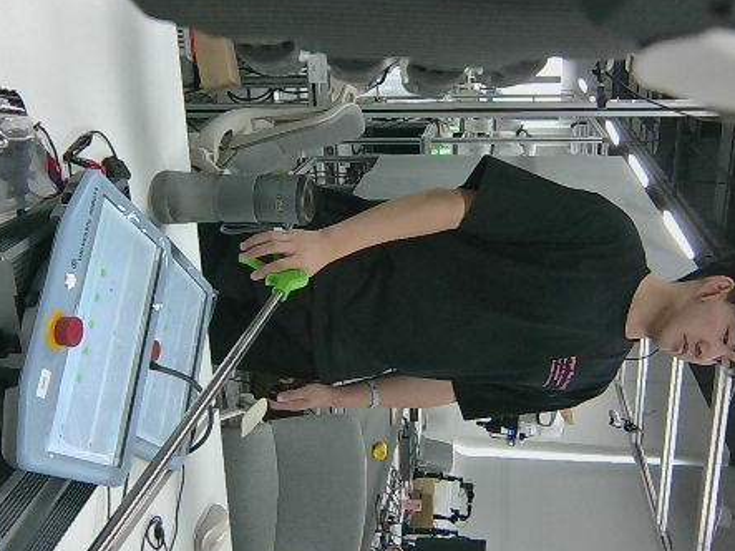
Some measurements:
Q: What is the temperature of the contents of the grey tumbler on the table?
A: The photo cannot show that.
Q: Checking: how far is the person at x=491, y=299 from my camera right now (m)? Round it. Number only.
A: 1.4
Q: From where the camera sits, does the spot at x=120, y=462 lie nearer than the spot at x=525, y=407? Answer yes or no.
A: yes
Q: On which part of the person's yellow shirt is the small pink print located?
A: The shirt is black rather than yellow, and the small pink print is on the chest.
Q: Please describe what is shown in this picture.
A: The picture, which appears turned on its side, shows a person at a white table in a workshop-like room, holding a metal rod with a green grip near a tumbler and two control panels with screens.
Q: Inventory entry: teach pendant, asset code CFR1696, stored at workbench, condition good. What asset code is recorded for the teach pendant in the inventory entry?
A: The recorded asset code is CFR1696.
